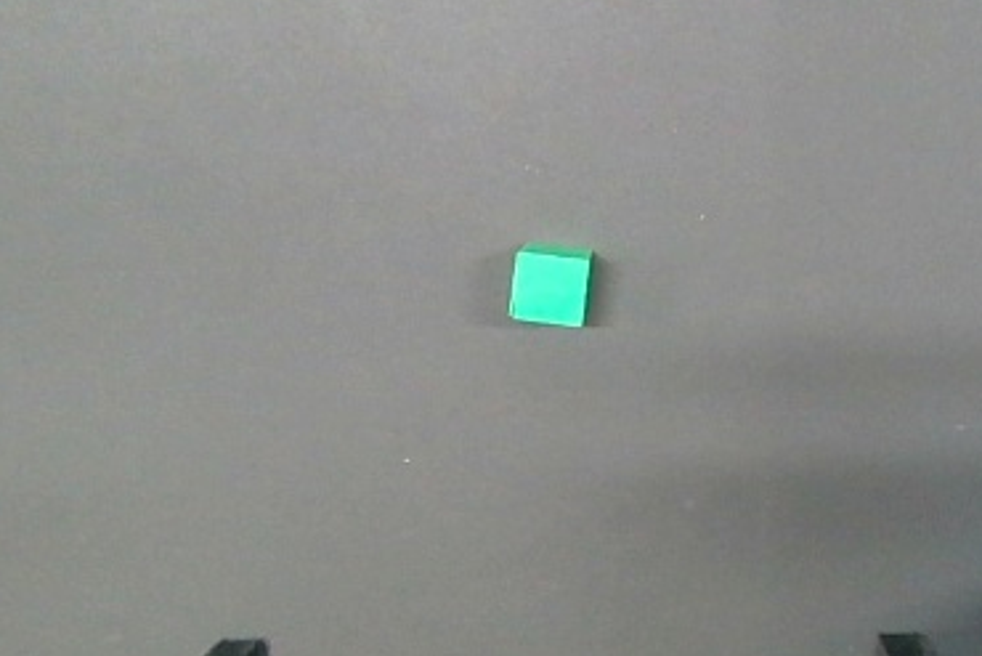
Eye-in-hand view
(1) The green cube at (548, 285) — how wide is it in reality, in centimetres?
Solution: 4 cm.
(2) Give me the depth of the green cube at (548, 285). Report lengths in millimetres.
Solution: 523 mm.
